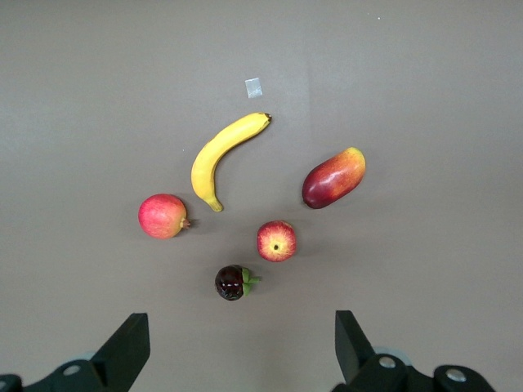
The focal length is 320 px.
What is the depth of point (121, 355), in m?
0.121
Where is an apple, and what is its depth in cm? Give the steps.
Position in the image: (276, 242)
Edges: (276, 220), (276, 261)
Apparent span = 261 − 220 = 41 px
Real span ≈ 6.8 cm
Depth = focal length × real span / apparent span = 320 × 6.8 / 41 = 53.1 cm
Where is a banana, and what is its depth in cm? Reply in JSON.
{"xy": [211, 154], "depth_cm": 52.1}
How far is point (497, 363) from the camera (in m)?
0.604
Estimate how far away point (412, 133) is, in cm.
53.4
